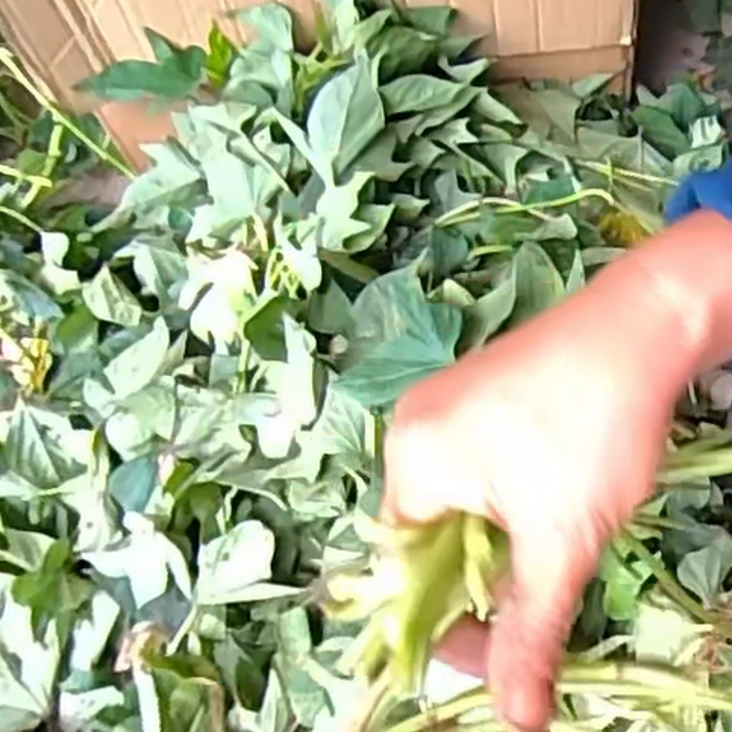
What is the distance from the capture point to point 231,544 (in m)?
0.654

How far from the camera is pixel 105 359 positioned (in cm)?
84.0

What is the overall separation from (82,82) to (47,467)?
1.063ft

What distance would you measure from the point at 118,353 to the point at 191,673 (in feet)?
1.007

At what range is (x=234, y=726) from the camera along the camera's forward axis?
2.082ft

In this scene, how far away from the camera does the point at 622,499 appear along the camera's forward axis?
9.61 inches

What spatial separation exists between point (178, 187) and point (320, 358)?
24.0cm

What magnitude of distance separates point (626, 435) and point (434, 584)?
63mm

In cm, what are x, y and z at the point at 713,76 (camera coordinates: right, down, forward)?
(39.7, -33.3, 100.7)

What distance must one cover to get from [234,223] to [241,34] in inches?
6.39

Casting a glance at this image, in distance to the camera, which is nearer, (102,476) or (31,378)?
(102,476)

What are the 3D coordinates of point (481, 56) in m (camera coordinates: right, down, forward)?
(0.105, -0.281, 0.831)

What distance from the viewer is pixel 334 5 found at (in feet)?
2.526

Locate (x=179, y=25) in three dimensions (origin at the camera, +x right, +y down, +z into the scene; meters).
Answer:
(-0.151, -0.287, 0.808)

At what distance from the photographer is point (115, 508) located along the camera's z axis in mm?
798

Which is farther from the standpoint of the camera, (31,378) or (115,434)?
(31,378)

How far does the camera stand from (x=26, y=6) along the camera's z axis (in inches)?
30.95

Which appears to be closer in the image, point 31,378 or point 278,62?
point 278,62

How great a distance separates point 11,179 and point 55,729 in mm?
495

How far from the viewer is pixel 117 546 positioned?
76.2cm

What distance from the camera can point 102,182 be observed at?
1.072 m
